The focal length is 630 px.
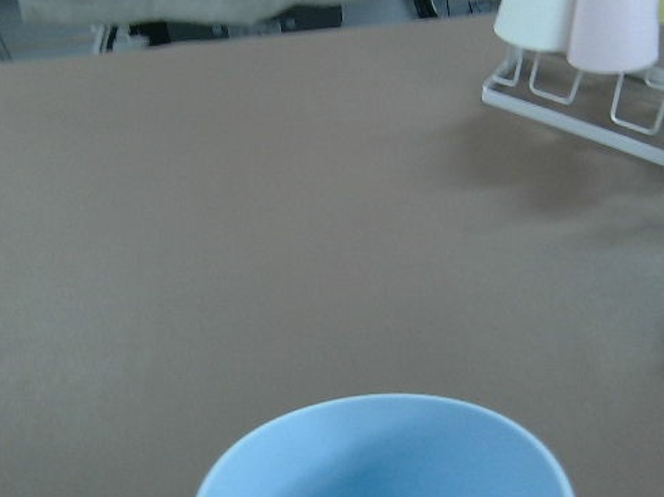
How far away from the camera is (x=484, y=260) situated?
19.04 inches

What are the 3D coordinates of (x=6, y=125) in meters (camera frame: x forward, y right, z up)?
(0.553, -0.282, 0.106)

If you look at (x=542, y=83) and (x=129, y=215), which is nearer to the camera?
(x=129, y=215)

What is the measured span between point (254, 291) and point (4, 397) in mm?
180

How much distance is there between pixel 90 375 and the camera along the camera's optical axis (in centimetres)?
42.9

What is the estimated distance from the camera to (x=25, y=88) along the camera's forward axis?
576 mm

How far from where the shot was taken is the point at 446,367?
43.5 centimetres

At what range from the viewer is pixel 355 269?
47.8 cm

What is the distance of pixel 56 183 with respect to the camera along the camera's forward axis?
51.8cm

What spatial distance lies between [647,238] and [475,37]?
257 millimetres

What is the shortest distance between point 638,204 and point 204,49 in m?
0.412

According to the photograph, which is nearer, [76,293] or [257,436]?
[257,436]

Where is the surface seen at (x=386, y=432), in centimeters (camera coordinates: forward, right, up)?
(18.2, 1.6, -5.3)

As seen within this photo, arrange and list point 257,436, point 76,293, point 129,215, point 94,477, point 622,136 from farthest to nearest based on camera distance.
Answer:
point 622,136, point 129,215, point 76,293, point 94,477, point 257,436

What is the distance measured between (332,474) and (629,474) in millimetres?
297

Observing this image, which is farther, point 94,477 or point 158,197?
point 158,197

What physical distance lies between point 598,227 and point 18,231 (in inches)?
17.91

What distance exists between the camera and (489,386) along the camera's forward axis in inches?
16.86

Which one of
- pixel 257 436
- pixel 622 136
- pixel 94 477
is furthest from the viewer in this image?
pixel 622 136

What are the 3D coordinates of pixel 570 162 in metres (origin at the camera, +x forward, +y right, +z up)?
(0.538, 0.203, 0.073)

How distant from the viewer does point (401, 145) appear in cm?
54.5

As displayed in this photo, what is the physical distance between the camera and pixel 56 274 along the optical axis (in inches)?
18.56

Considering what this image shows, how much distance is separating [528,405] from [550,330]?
0.200ft
